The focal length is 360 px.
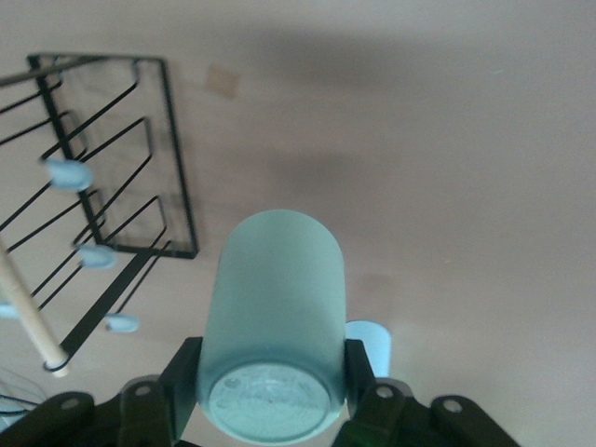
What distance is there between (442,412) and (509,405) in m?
0.557

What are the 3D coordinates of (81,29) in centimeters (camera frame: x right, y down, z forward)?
(-19.7, -17.7, 32.2)

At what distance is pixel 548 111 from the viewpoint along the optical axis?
307 mm

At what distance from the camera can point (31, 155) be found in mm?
404

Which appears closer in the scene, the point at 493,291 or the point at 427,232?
the point at 427,232

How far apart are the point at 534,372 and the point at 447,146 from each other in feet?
1.189

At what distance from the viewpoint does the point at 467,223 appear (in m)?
0.377

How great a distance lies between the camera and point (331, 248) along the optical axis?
0.613 feet

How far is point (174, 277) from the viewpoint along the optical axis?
482 mm

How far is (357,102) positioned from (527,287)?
291 mm

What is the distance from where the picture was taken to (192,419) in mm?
697

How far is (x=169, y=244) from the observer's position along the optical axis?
450 mm

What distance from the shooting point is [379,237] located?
401 mm

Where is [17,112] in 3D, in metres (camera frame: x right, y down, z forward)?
(-0.298, -0.119, 0.376)

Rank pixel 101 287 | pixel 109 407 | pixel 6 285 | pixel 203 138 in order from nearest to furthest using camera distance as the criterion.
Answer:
1. pixel 109 407
2. pixel 6 285
3. pixel 203 138
4. pixel 101 287

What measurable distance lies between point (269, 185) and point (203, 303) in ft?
0.710

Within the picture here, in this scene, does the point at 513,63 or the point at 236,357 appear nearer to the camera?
the point at 236,357

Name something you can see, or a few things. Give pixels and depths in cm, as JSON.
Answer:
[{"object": "holder", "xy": [113, 185], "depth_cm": 41.3}, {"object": "light blue cup", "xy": [372, 345], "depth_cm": 45.4}, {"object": "sage green cup", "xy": [275, 307], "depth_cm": 13.8}]
